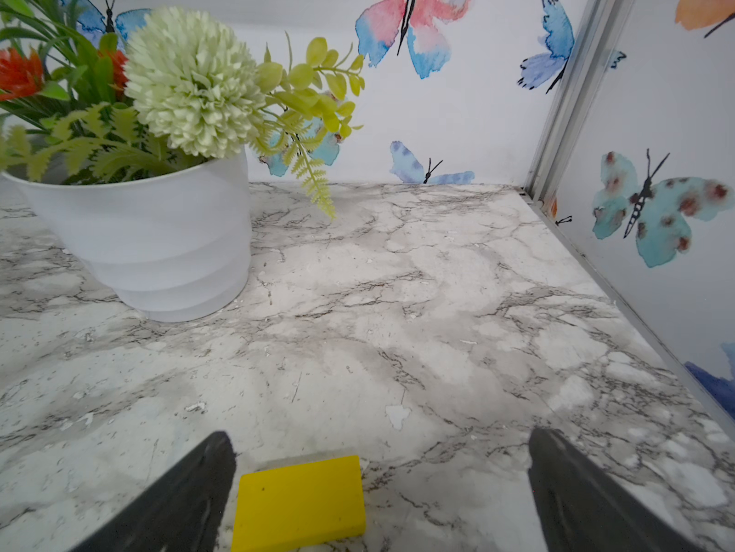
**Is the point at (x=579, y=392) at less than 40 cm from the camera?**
yes

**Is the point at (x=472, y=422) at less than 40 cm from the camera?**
yes

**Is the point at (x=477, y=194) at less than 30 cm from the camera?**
no

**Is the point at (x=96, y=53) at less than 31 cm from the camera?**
yes

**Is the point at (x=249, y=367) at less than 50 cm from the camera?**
yes

